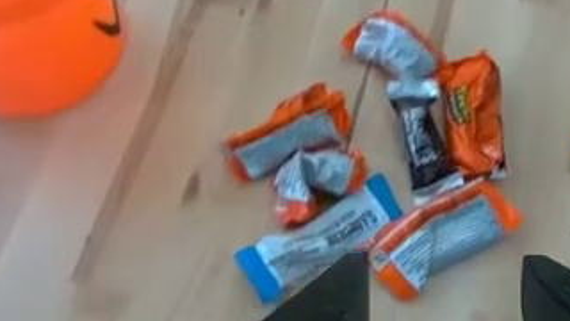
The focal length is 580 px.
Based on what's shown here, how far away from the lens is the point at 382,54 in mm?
352

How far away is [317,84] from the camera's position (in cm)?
36.1

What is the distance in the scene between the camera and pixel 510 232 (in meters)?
0.309

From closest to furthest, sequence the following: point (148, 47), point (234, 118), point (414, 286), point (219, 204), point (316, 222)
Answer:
point (414, 286) < point (316, 222) < point (219, 204) < point (234, 118) < point (148, 47)

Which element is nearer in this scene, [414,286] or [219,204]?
[414,286]

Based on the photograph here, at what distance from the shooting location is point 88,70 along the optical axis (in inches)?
14.83

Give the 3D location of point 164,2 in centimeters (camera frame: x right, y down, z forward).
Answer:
(-7.9, -10.7, 41.9)

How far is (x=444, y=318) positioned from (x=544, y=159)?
114 mm

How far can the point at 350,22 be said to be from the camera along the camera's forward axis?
39.0 cm

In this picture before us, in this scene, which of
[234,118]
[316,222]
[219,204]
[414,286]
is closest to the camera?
[414,286]

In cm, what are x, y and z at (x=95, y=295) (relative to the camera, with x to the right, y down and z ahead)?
(-10.0, 7.3, 33.4)

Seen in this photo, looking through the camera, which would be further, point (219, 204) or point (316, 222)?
point (219, 204)

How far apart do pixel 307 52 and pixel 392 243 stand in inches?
5.73

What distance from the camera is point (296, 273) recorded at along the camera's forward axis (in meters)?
0.310

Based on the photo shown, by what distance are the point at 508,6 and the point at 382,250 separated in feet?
0.647

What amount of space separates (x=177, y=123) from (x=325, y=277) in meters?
0.293

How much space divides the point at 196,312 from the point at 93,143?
0.127 metres

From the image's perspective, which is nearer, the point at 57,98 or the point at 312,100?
the point at 312,100

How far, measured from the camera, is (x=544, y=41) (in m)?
0.360

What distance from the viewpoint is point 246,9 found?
40.6 cm

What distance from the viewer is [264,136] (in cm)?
33.3

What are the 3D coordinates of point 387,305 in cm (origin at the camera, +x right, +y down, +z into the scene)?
(5.5, 7.8, 30.4)

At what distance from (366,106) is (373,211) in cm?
7.6
